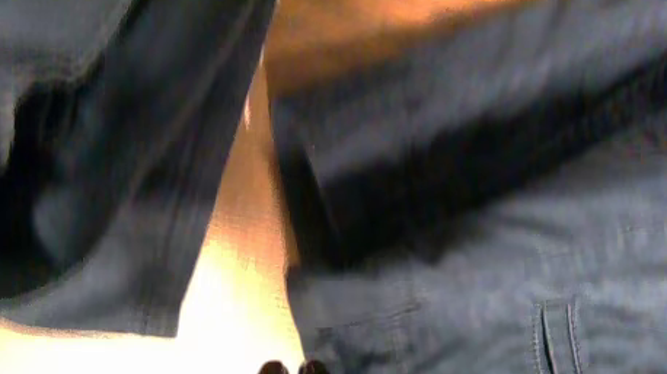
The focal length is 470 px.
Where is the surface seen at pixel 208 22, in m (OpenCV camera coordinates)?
(-0.032, -0.041, 0.119)

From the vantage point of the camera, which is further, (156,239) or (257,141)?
(257,141)

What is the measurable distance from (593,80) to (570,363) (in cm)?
13.4

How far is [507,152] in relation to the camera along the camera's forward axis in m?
0.219

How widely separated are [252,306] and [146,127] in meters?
0.106

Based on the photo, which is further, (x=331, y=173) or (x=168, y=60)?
(x=331, y=173)

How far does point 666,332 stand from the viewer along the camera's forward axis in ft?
0.810

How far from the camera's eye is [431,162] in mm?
211

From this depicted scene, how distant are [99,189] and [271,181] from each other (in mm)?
94

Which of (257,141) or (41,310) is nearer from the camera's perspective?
(41,310)

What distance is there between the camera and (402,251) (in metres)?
0.210

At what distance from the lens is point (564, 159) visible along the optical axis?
0.743 ft

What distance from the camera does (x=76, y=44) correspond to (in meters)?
0.092

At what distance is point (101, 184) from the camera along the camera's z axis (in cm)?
10.5

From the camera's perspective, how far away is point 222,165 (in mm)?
131

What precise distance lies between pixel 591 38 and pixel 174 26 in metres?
0.192

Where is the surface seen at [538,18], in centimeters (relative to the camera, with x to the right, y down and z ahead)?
(8.9, -7.3, 21.9)
